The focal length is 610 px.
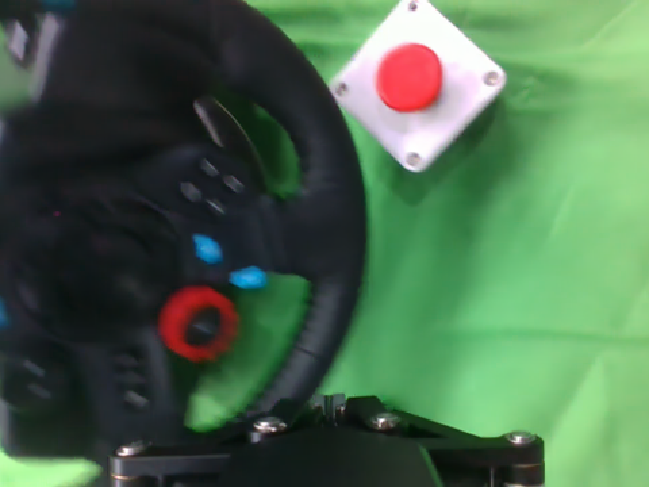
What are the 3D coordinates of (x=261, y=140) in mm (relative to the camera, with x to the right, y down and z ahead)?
(-43, -72, 422)

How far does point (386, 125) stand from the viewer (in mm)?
334

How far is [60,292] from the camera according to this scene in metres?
0.269

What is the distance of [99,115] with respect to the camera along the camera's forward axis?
26.9 cm

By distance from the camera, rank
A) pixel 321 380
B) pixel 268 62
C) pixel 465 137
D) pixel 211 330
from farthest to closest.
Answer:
pixel 465 137, pixel 321 380, pixel 211 330, pixel 268 62

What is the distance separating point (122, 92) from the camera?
260 mm

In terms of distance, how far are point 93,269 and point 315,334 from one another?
0.393 ft

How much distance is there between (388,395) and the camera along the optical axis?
41.8 centimetres

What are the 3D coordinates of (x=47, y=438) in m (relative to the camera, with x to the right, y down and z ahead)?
(-0.148, 0.105, 0.334)

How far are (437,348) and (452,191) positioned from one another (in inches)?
4.12

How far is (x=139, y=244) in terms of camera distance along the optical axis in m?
0.283

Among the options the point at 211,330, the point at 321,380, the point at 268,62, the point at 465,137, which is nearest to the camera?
the point at 268,62

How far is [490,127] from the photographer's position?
383 mm

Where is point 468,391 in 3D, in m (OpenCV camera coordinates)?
(0.095, 0.098, 0.404)

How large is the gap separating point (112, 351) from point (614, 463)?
0.312 meters

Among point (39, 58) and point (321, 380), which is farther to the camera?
point (321, 380)

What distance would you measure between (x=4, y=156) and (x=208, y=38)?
0.107 m

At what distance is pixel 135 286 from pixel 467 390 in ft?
0.756

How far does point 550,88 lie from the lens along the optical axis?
0.371 meters

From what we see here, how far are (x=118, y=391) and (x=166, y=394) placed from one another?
2.3 centimetres

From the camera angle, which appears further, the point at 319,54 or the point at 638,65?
the point at 319,54

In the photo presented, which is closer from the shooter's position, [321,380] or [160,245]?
[160,245]

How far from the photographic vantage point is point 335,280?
326 mm
